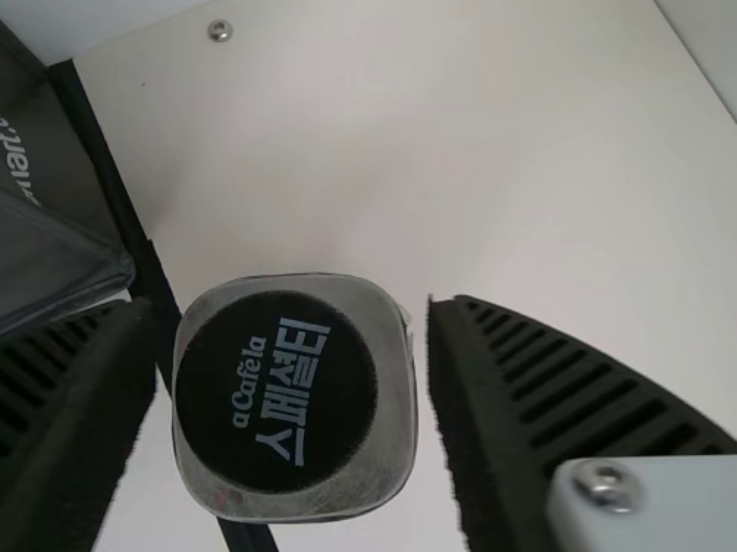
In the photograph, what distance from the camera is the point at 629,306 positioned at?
0.29 m

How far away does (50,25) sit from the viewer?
275 millimetres

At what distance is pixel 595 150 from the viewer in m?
0.30

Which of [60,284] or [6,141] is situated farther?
[60,284]

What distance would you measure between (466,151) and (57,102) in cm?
21.3

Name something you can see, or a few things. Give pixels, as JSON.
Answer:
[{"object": "round black lid", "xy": [279, 392]}]

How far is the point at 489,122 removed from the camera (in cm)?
30.4

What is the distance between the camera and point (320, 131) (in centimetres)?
29.8

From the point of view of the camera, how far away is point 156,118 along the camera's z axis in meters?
0.29

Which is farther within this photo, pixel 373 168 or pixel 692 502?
pixel 373 168

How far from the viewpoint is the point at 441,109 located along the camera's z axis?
30.4cm

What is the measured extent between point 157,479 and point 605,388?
22.7 cm

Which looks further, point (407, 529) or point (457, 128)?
point (457, 128)

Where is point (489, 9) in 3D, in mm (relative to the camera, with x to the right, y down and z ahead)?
(66, -146, 319)

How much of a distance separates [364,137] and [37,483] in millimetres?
252

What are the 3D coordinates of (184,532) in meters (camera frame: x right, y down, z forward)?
(-0.082, 0.114, 0.251)

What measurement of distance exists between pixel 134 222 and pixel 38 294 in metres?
0.06

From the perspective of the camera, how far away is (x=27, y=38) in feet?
0.90
